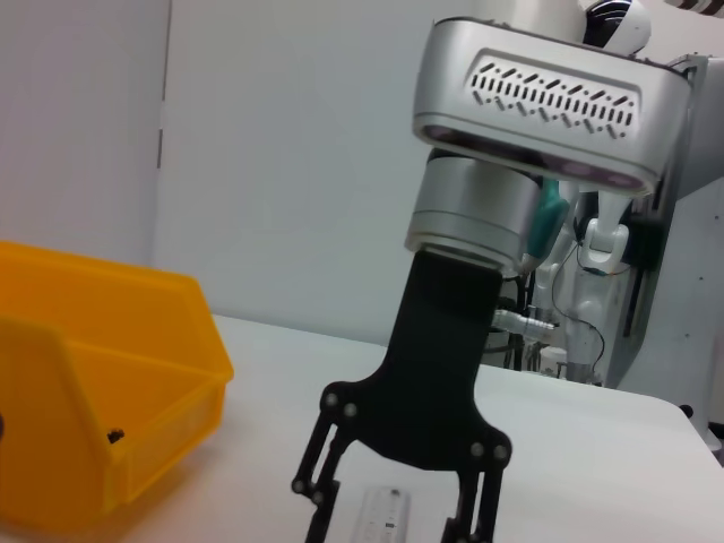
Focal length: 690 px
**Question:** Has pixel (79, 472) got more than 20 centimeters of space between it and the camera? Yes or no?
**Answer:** yes

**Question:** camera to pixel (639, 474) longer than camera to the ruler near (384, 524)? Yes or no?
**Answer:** yes

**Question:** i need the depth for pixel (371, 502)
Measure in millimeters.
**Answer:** 445 millimeters

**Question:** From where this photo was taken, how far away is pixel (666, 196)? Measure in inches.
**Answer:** 73.3 inches

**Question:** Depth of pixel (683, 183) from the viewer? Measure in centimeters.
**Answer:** 184.4 centimeters

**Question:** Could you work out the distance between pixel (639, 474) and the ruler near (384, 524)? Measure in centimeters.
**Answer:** 23.3 centimeters

